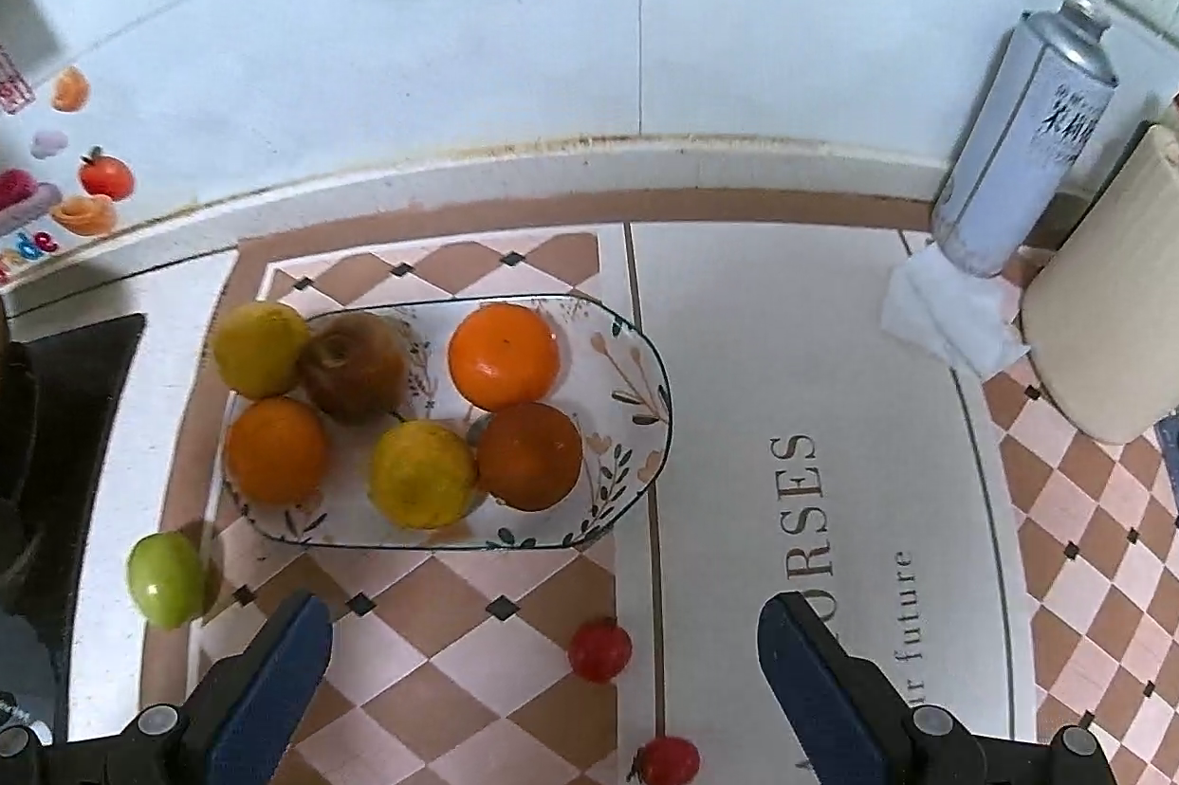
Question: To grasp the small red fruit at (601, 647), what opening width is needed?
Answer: 3.3 centimeters

